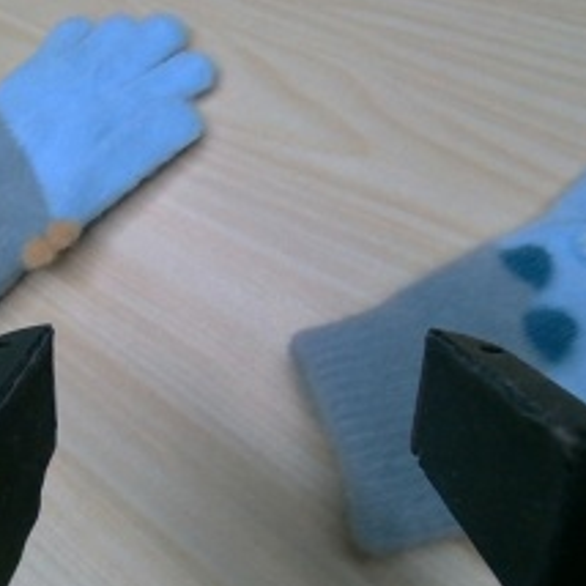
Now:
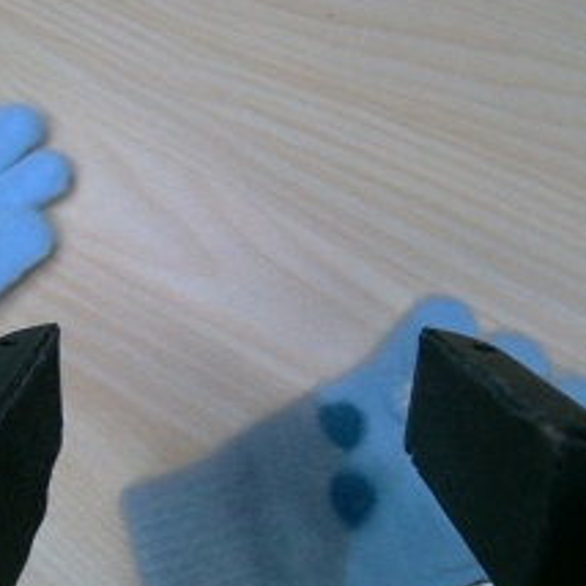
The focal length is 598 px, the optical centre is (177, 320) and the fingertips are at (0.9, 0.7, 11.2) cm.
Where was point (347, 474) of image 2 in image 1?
[542, 309]
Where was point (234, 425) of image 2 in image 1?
[397, 283]
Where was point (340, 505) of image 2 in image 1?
[538, 337]
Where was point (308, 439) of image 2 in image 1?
[491, 280]
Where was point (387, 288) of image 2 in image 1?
[552, 158]
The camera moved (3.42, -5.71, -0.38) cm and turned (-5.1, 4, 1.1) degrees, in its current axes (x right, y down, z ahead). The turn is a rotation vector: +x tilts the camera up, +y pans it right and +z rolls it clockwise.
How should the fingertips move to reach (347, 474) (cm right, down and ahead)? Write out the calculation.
In image 1: (542, 309)
Lens distortion: small
Corrected for the turn = (542, 309) rotated by (5.1, -4, -1.1) degrees = (488, 251)
Parallax in y = 251 − 474 = -223 px
Pixels from centre = 251 − 320 = -69 px
Depth = (focal length × move down − pixels from centre × move ahead) ÷ parallax = (598 × (-5.71) − (-69) × (-0.38)) ÷ (-223) = (-3414.58 − 26.22) ÷ (-223) = -3440.8 ÷ (-223) = 15.4 cm
Right of the camera = (x − centre x) × depth ÷ focal length = (347 − 177) × 15.4 ÷ 598 = 4.4 cm
Down from the camera = (y − centre y) × depth ÷ focal length = (474 − 320) × 15.4 ÷ 598 = 4.0 cm
Offset = (right, down, depth) − fingertips = (4.4, 4.0, 15.4) − (0.9, 0.7, 11.2) = (3.5, 3.3, 4.2) cm
Is that point where the fingertips would close? no
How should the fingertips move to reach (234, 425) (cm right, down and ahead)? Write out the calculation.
In image 1: (397, 283)
Lens distortion: small
Corrected for the turn = (397, 283) rotated by (5.1, -4, -1.1) degrees = (351, 227)
Parallax in y = 227 − 425 = -198 px
Pixels from centre = 227 − 320 = -93 px
Depth = (focal length × move down − pixels from centre × move ahead) ÷ parallax = (598 × (-5.71) − (-93) × (-0.38)) ÷ (-198) = (-3414.58 − 35.34) ÷ (-198) = -3449.92 ÷ (-198) = 17.4 cm
Right of the camera = (x − centre x) × depth ÷ focal length = (234 − 177) × 17.4 ÷ 598 = 1.7 cm
Down from the camera = (y − centre y) × depth ÷ focal length = (425 − 320) × 17.4 ÷ 598 = 3.1 cm
Offset = (right, down, depth) − fingertips = (1.7, 3.1, 17.4) − (0.9, 0.7, 11.2) = (0.8, 2.4, 6.2) cm
Is that point where the fingertips would close? no
